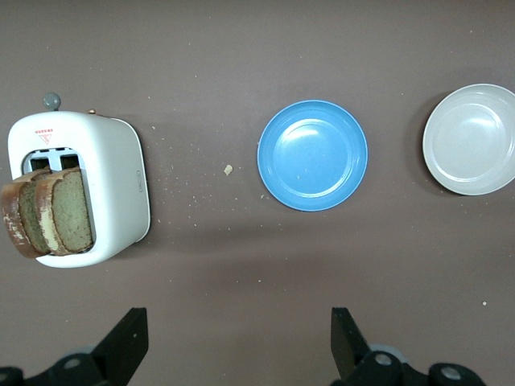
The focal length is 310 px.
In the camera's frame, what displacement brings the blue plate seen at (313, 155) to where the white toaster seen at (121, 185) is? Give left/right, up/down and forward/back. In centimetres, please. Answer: 31.1 cm left, 5.8 cm down, 9.9 cm back
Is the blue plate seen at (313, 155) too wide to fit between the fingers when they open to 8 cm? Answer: yes
